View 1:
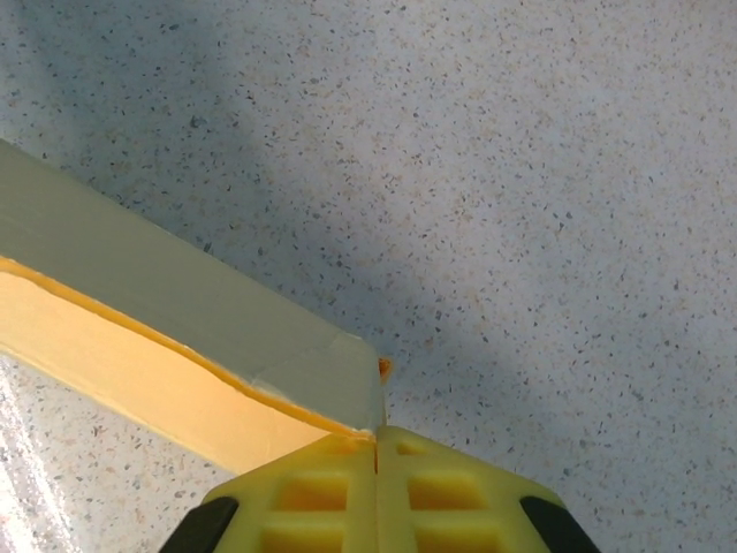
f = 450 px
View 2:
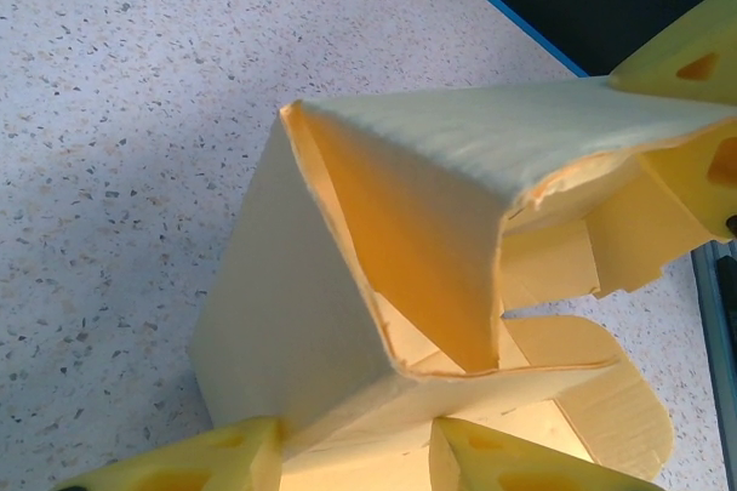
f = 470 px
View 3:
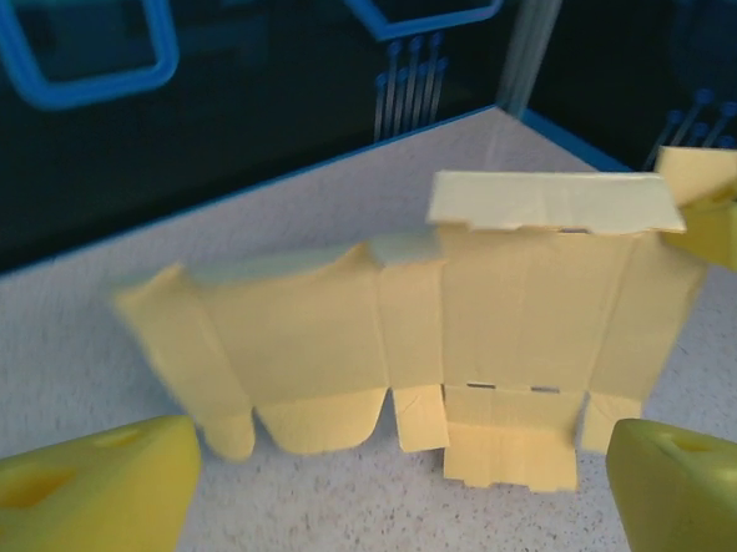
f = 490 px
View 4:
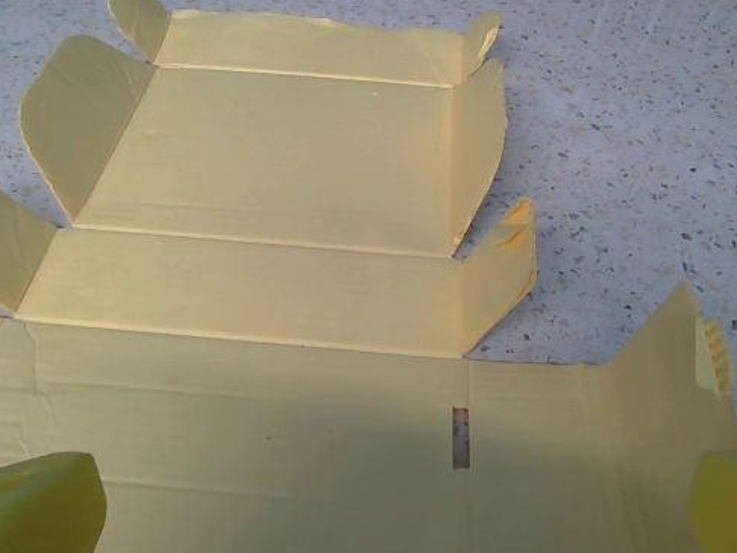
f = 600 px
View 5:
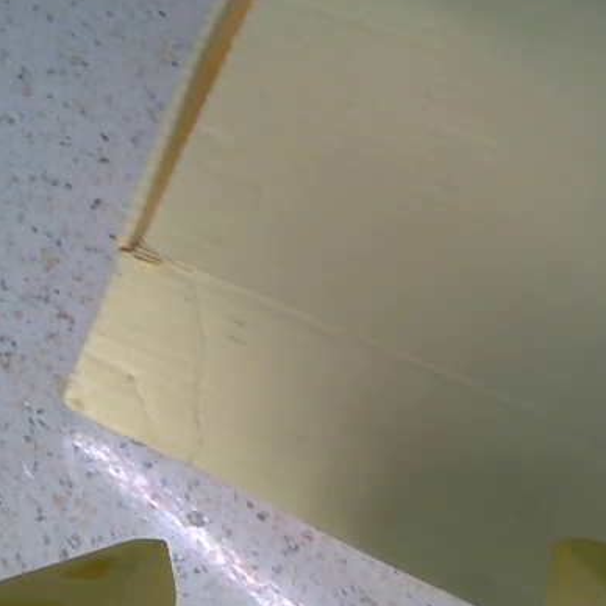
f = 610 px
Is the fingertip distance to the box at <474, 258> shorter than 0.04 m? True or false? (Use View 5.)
False.
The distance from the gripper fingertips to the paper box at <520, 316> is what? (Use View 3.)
Approximately 0.195 m.
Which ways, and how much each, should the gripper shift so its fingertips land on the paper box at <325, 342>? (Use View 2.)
The paper box at <325, 342> is 0.005 m to the left, 0.029 m up and 0.007 m back.
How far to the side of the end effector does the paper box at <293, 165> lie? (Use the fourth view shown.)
0.040 m to the left to line up with the paper box at <293, 165>.
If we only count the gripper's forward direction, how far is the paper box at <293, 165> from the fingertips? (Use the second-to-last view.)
The paper box at <293, 165> is 0.166 m ahead.
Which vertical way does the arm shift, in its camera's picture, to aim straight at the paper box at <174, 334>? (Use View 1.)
Go up to aim at the paper box at <174, 334>.
